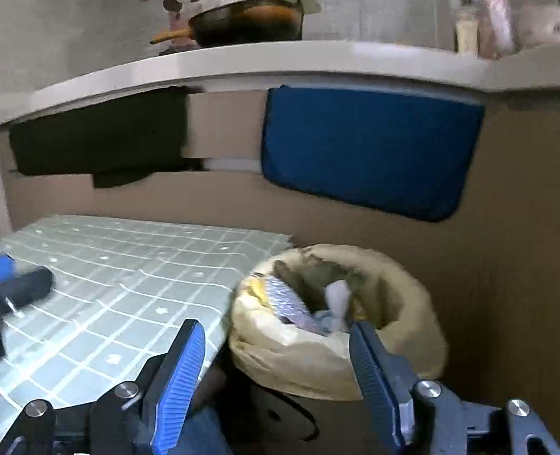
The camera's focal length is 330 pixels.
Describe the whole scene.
A pale tiled surface with light grout lines stands beside a round cream-coloured bin holding crumpled items. Behind them, a dark cloth and a blue cloth hang below a raised counter that has a pan on it. Blue and black gripper fingers show at the bottom of the view.
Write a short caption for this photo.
A gripper's view of a tiled surface and an open bin beneath a raised counter.
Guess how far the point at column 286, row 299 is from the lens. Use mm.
Roughly 403 mm
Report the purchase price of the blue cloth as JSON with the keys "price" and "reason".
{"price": null, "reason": "The photo doesn't show what the cloth cost, so its price can't be told."}
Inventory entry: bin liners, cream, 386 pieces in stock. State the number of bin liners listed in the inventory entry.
The entry lists 386 pieces.
